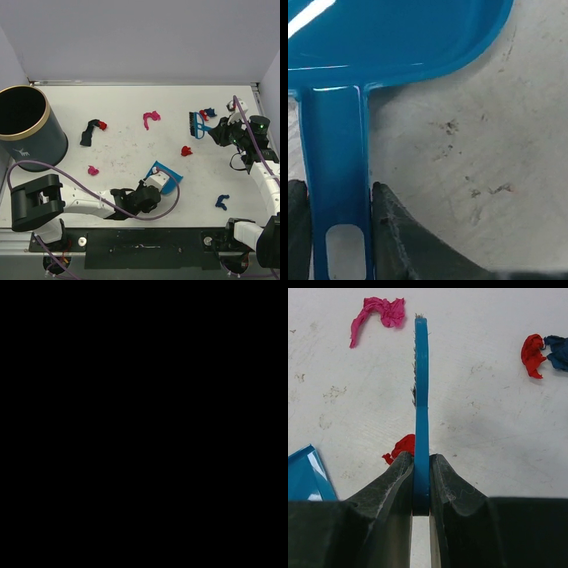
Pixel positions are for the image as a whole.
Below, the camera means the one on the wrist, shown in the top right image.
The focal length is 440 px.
Estimate the real-world distance between the point at (453, 39) and the point at (305, 204). (Unit: cm)
Answer:
7.8 centimeters
Which has more distance from the camera: the point at (349, 188) or the point at (517, 12)?
Answer:
the point at (517, 12)
Estimate the distance between the camera and the point at (453, 39). (Unit: cm)
Answer:
15.9 centimeters
